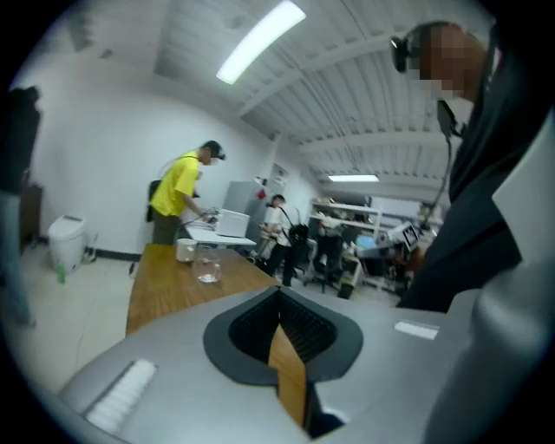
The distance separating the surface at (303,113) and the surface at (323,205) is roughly 2.37 m.
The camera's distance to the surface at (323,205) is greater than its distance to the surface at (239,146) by 1.44 m.
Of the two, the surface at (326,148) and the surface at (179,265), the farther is the surface at (326,148).
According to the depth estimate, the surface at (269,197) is 2.07 m from the camera.
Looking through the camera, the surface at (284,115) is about 1.98 m away.
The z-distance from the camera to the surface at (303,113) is 1.80 m.
